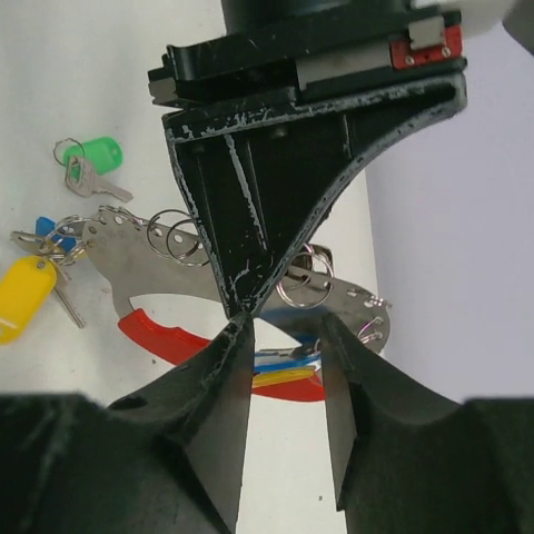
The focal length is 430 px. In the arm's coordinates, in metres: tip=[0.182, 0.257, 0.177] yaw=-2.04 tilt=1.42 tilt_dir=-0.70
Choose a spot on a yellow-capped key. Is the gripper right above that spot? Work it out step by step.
Yellow-capped key: at (29, 280)
Going straight down, the gripper lands at: (33, 367)
Error right in the image ≈ -0.021 m
Error up in the image ≈ 0.040 m
Image right, in the arm's axes = (cos(yaw), sin(yaw)) = (cos(-2.04), sin(-2.04)) = (-0.452, -0.892)
Image up, in the arm's axes = (-sin(yaw), cos(yaw)) = (0.892, -0.452)
Move = error right × image right + error up × image up = -0.021 × (-0.452, -0.892) + 0.040 × (0.892, -0.452) = (0.045, 0.001) m
Target = tip + move = (0.182, 0.257) + (0.045, 0.001) = (0.227, 0.258) m
Distance to move = √(0.045² + 0.001²) = 0.045 m
Lined up (within 0.02 m)? 0.045 ≥ 0.02, so no
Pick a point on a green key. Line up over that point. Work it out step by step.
Green key: at (104, 152)
Going straight down, the gripper lands at: (33, 367)
Error right in the image ≈ 0.010 m
Error up in the image ≈ 0.149 m
Image right, in the arm's axes = (cos(yaw), sin(yaw)) = (cos(-2.04), sin(-2.04)) = (-0.452, -0.892)
Image up, in the arm's axes = (-sin(yaw), cos(yaw)) = (0.892, -0.452)
Move = error right × image right + error up × image up = 0.010 × (-0.452, -0.892) + 0.149 × (0.892, -0.452) = (0.128, -0.076) m
Target = tip + move = (0.182, 0.257) + (0.128, -0.076) = (0.310, 0.181) m
Distance to move = √(0.128² + (-0.076)²) = 0.149 m
Already lined up (within 0.02 m)? 0.149 ≥ 0.02, so no
